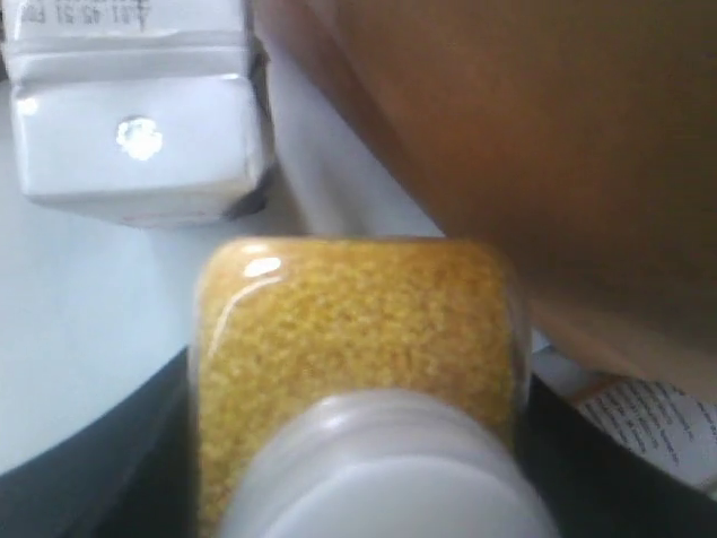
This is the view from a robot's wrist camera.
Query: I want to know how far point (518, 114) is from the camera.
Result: 0.101 m
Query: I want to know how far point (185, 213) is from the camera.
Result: 0.142 m
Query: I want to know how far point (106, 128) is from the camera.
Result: 0.105 m
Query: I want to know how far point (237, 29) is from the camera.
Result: 0.109 m
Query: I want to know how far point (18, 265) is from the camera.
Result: 0.198 m
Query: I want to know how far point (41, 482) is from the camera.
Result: 0.068 m
